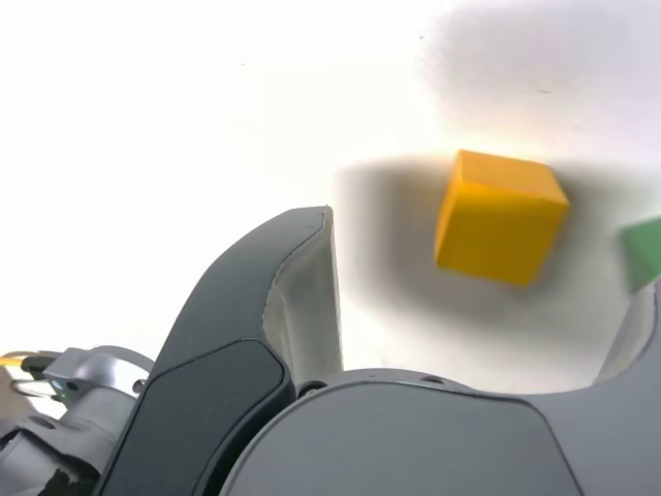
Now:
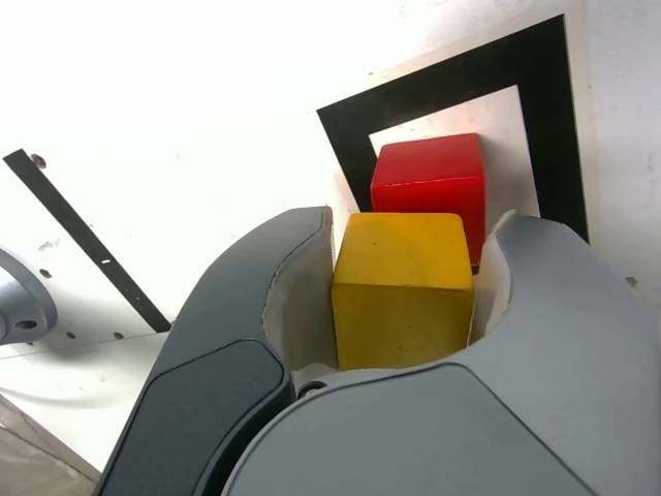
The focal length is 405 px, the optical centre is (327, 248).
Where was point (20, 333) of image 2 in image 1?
hidden
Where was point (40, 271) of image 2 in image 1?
hidden
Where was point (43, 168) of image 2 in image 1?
hidden
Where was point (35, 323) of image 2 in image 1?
hidden
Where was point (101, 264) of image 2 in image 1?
hidden
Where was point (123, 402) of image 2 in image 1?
hidden
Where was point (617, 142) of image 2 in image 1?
out of view
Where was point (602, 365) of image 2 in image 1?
out of view
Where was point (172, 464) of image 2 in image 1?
on the gripper
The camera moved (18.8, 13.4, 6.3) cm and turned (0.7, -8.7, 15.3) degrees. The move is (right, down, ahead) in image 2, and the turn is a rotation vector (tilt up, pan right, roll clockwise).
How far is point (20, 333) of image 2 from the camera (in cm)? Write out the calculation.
Match in image 1: hidden, so can't triangulate
Depth by eye ≈ 31.2 cm
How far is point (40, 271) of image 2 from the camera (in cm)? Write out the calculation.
Match in image 1: hidden, so can't triangulate
Depth by eye ≈ 29.2 cm
